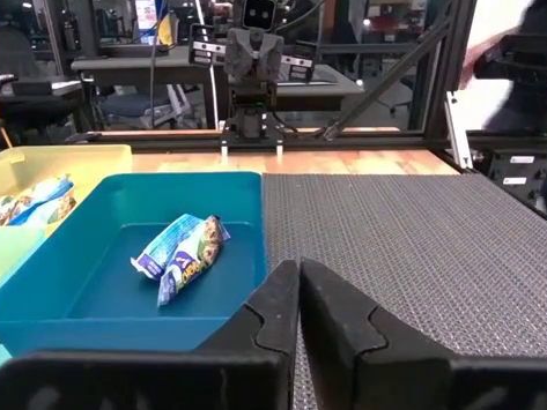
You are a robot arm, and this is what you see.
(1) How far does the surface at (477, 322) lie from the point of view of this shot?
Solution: 325 mm.
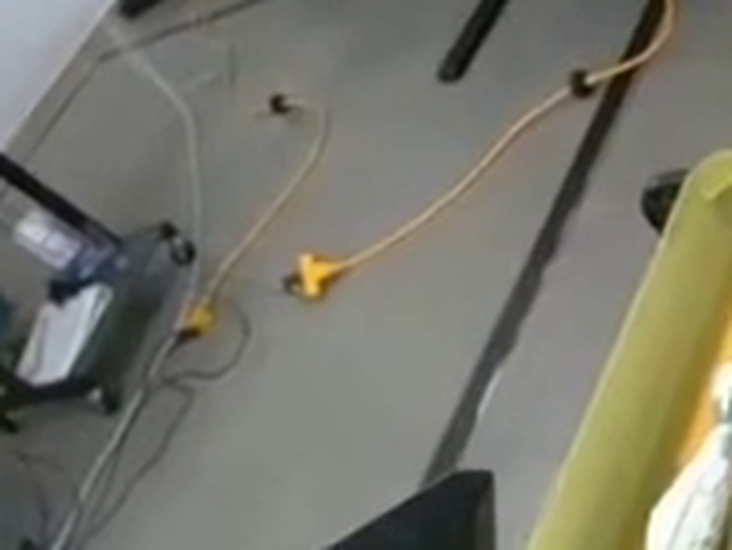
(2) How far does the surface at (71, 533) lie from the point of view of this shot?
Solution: 3081 mm.
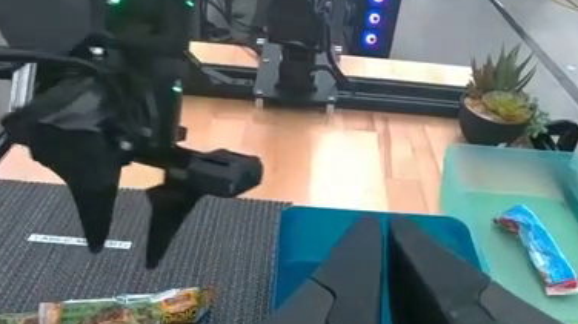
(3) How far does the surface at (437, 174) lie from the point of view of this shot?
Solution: 652 mm.
